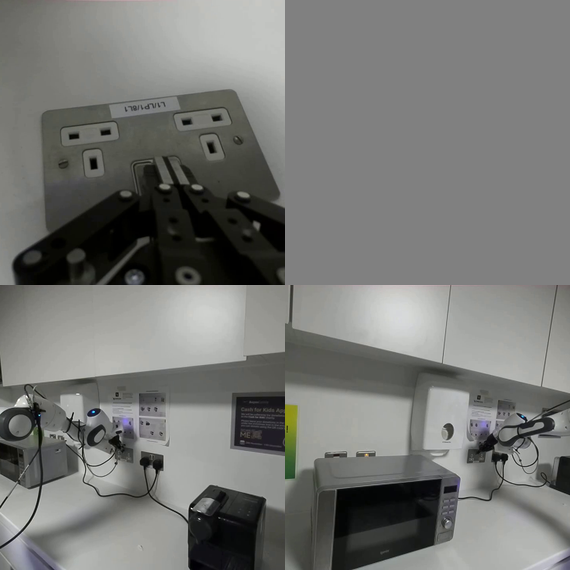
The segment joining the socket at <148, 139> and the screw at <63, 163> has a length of 6.0 cm.
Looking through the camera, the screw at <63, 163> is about 17.5 cm away.
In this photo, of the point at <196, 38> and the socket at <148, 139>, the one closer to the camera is the socket at <148, 139>.
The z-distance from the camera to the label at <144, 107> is 20.1 cm.
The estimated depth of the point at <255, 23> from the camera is 25.2 cm.
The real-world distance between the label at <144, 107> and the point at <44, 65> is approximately 8.8 cm.
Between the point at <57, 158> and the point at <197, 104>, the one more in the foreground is the point at <57, 158>.
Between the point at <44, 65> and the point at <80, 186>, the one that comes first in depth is the point at <80, 186>.
